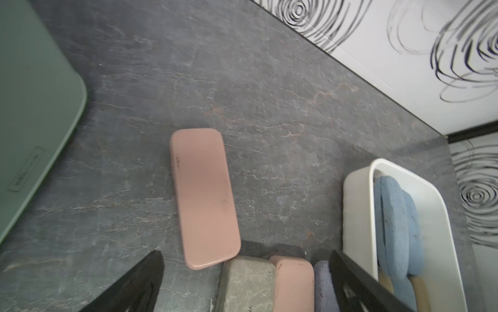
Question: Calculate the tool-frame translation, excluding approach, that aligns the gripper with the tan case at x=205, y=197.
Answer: Shift 5.3 cm to the left and 5.3 cm down.

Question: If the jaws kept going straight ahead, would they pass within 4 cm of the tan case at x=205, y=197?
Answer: No.

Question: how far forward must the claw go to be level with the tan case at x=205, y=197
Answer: 11.3 cm ahead.

